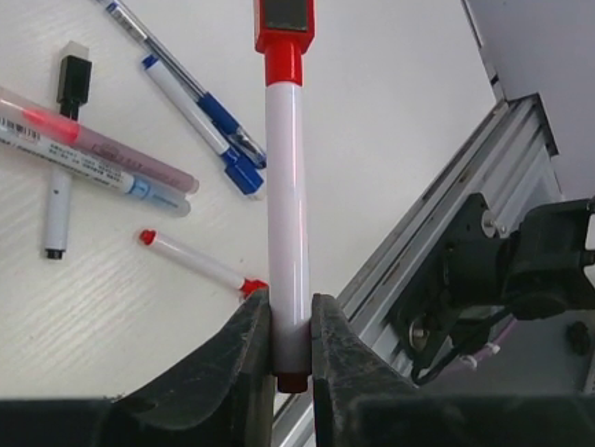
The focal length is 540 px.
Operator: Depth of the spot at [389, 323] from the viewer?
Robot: 45.5 cm.
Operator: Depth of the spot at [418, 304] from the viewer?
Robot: 47.6 cm.
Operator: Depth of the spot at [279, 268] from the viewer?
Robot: 12.8 cm.
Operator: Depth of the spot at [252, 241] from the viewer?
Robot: 36.4 cm.
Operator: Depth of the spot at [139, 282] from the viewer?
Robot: 30.6 cm.
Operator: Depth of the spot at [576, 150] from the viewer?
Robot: 68.9 cm.
